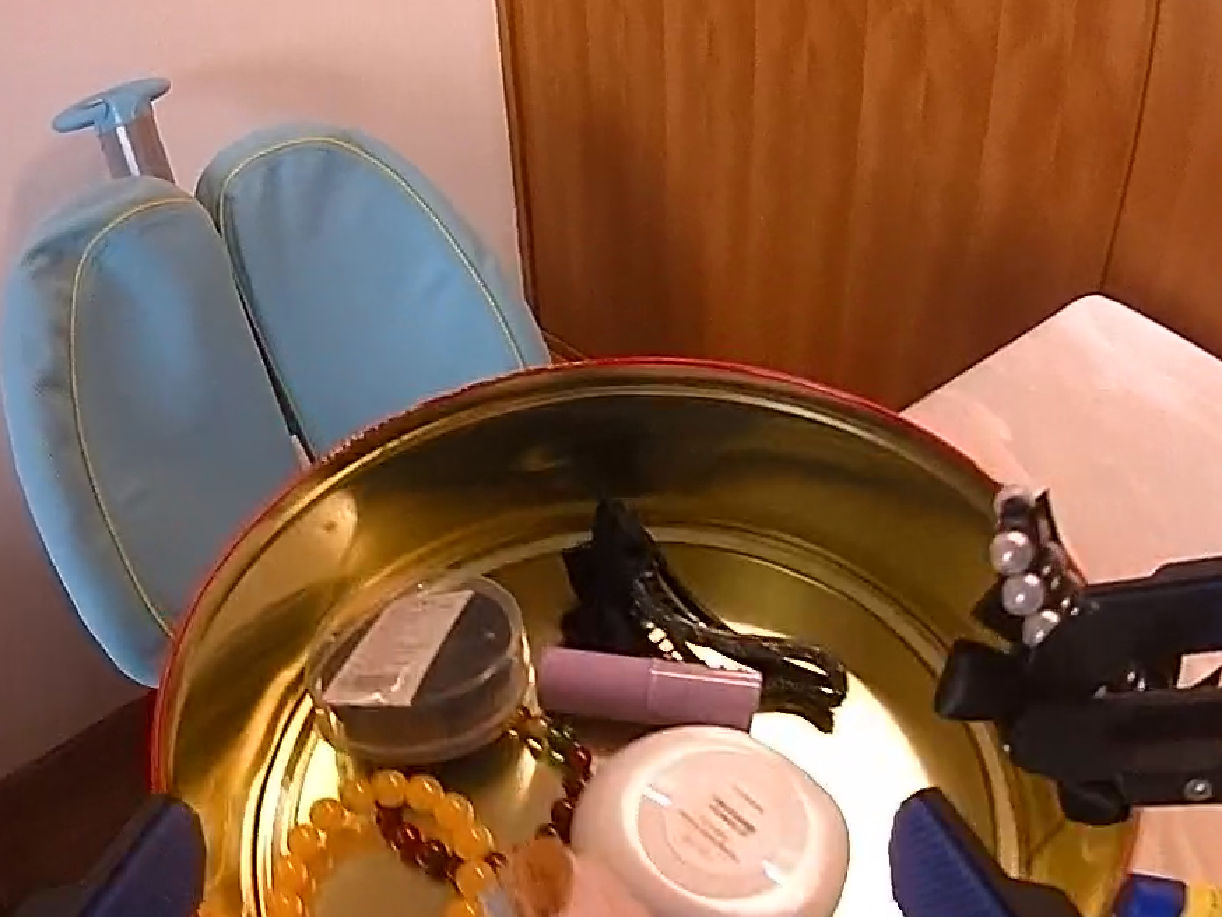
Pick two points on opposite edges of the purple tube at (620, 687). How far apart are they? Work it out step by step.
Real size ≈ 7.5 cm
Opposite edges: (535, 677), (757, 704)
Apparent size = sqrt((757 - 535)^2 + (704 - 677)^2) = 224 px
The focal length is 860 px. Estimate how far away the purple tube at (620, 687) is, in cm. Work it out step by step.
Depth = focal length * real size / apparent size = 860 * 7.5 / 224 = 28.8 cm
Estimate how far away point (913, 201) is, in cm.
61.4
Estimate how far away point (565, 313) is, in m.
1.13
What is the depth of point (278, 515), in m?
0.27
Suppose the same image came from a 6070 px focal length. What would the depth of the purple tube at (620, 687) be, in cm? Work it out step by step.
Depth = focal length * real size / apparent size = 6070 * 7.5 / 224 = 203.2 cm
